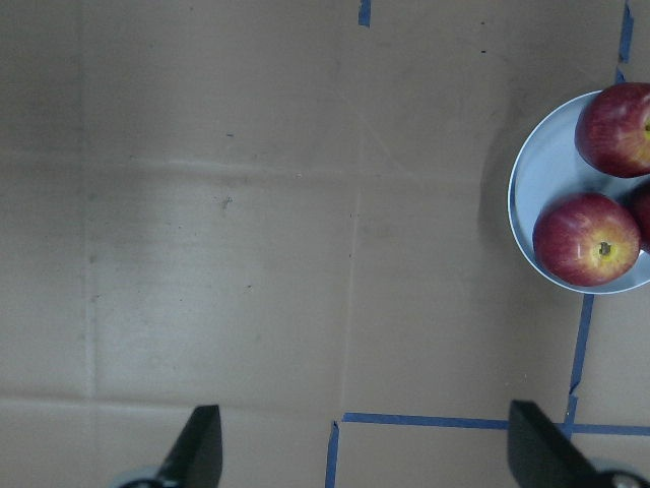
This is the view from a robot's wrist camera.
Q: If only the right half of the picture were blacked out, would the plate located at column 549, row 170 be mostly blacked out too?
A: Yes
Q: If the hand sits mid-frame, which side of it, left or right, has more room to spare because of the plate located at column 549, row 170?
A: Left
